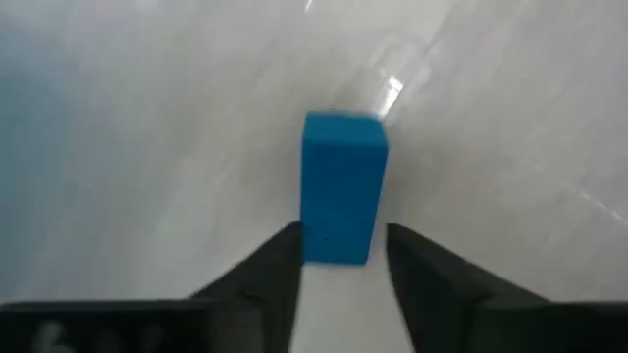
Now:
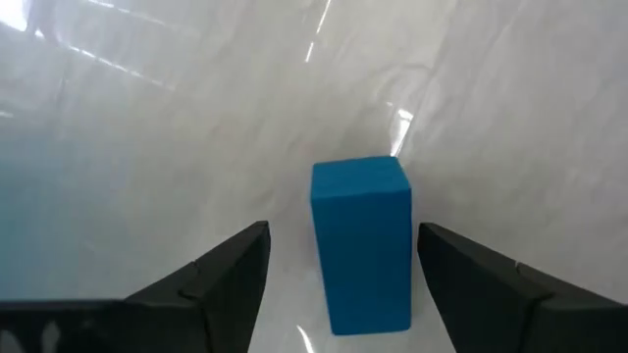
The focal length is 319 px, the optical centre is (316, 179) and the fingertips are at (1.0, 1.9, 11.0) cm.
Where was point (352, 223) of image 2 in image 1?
[334, 167]
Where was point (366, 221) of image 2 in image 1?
[346, 167]
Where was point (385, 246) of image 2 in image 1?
[357, 191]
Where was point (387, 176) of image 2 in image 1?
[370, 135]
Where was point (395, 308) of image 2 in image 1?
[356, 246]
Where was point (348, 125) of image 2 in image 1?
[344, 82]
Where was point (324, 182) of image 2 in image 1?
[316, 128]
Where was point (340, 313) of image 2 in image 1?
[310, 241]
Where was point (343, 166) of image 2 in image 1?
[334, 118]
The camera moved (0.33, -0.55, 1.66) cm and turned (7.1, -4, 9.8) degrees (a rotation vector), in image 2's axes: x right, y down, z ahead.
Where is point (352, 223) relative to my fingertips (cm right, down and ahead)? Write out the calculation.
Same point in image 1: (334, 167)
Lens distortion: small
Corrected for the turn = (334, 167) rotated by (-7.1, 4, -9.8) degrees = (358, 202)
Disparity in y = 202 - 223 = -21 px
Pixels from centre = 202 - 179 = 23 px
Depth = (focal length * move down - pixels from centre * move ahead) / disparity = (319 * (-0.55) - 23 * 1.66) / (-21) = (-175.45 - 38.18) / (-21) = -213.63 / (-21) = 10.2 cm
Right of the camera = (x - centre x) * depth / focal length = (352 - 316) * 10.2 / 319 = 1.2 cm
Down from the camera = (y - centre y) * depth / focal length = (223 - 179) * 10.2 / 319 = 1.4 cm
Offset = (right, down, depth) - fingertips = (1.2, 1.4, 10.2) - (1.0, 1.9, 11.0) = (0.2, -0.5, -0.8) cm
Would the fingertips close on that exact spot? yes
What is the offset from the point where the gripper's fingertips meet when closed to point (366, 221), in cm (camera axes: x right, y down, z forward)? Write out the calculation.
Same point in image 1: (346, 167)
Lens distortion: small
Corrected for the turn = (346, 167) rotated by (-7.1, 4, -9.8) degrees = (370, 200)
Disparity in y = 200 - 221 = -21 px
Pixels from centre = 200 - 179 = 21 px
Depth = (focal length * move down - pixels from centre * move ahead) / disparity = (319 * (-0.55) - 21 * 1.66) / (-21) = (-175.45 - 34.86) / (-21) = -210.31 / (-21) = 10.0 cm
Right of the camera = (x - centre x) * depth / focal length = (366 - 316) * 10.0 / 319 = 1.6 cm
Down from the camera = (y - centre y) * depth / focal length = (221 - 179) * 10.0 / 319 = 1.3 cm
Offset = (right, down, depth) - fingertips = (1.6, 1.3, 10.0) - (1.0, 1.9, 11.0) = (0.6, -0.6, -1.0) cm
Would the fingertips close on that exact spot? yes
